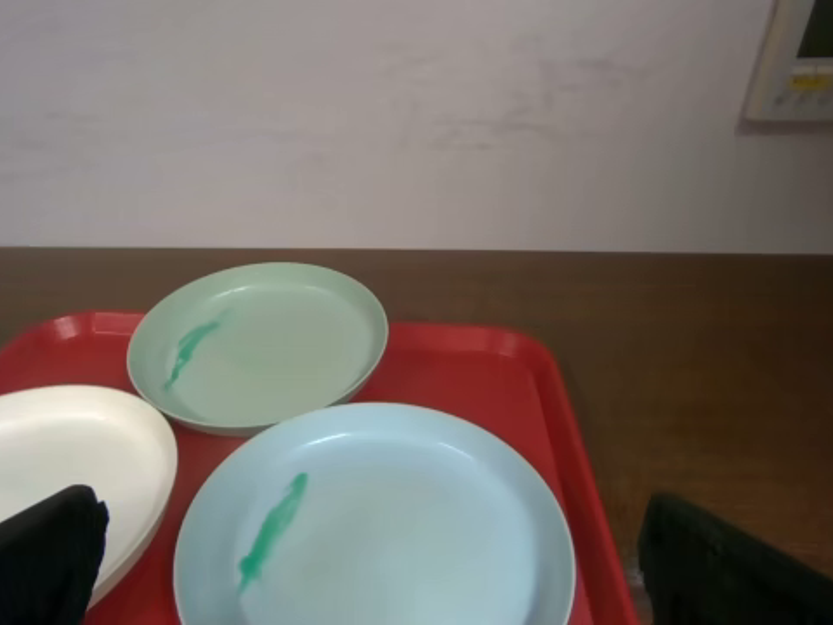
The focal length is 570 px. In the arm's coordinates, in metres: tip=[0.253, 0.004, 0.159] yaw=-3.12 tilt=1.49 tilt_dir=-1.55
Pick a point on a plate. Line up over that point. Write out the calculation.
Plate: pixel (375, 519)
Spot straight below the gripper: below the picture
Error right in the picture ≈ 0.001 m
Error up in the picture ≈ 0.140 m
Picture right, in the arm's axes = (cos(yaw), sin(yaw)) = (cos(-3.12), sin(-3.12)) = (-1.000, -0.022)
Picture up, in the arm's axes = (-sin(yaw), cos(yaw)) = (0.022, -1.000)
Move = error right × picture right + error up × picture up = 0.001 × (-1.000, -0.022) + 0.140 × (0.022, -1.000) = (0.002, -0.140) m
Target = tip + move = (0.253, 0.004) + (0.002, -0.140) = (0.255, -0.136) m
Length of the move = √(0.002² + (-0.140)²) = 0.140 m
Lined up already (within 0.02 m)? 0.140 ≥ 0.02, so no
